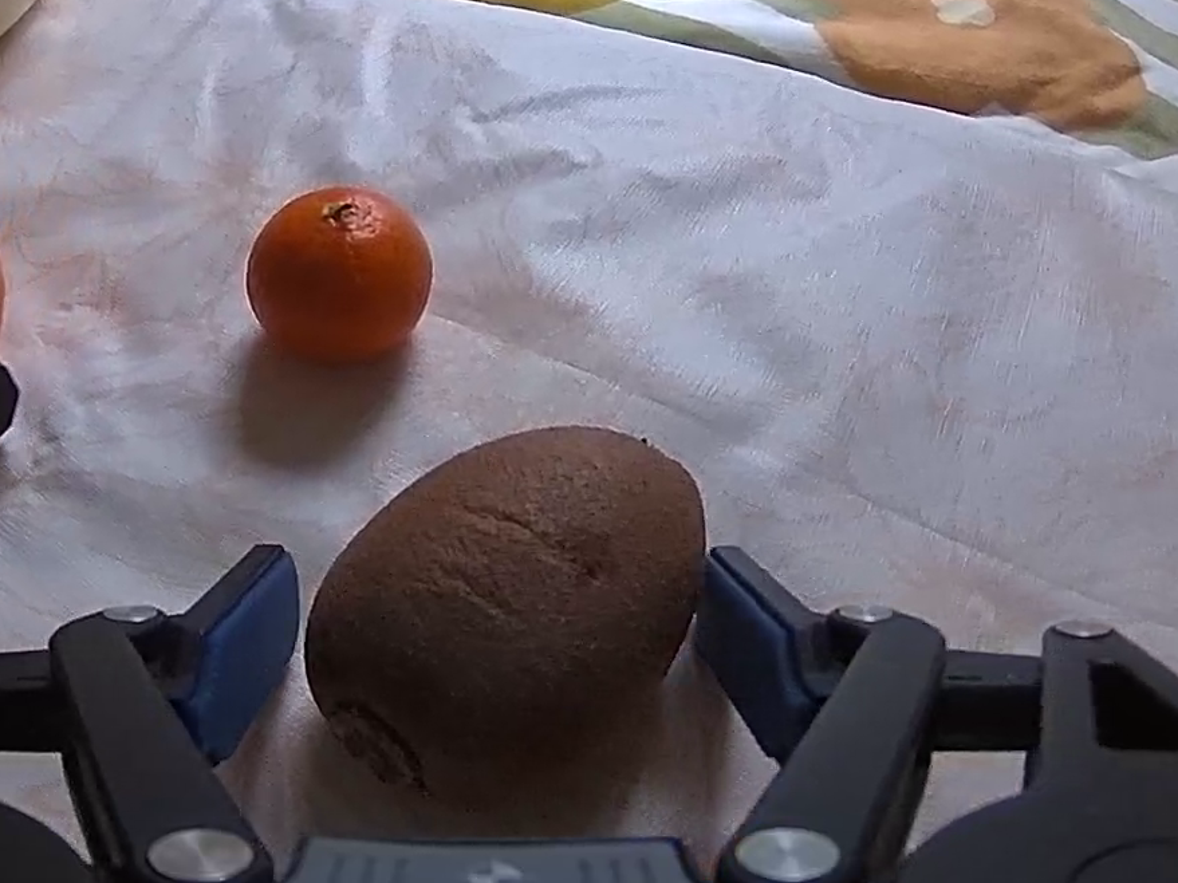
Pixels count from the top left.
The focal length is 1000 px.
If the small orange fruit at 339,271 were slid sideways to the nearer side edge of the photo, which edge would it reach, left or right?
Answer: Left
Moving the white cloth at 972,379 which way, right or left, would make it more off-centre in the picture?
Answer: Right
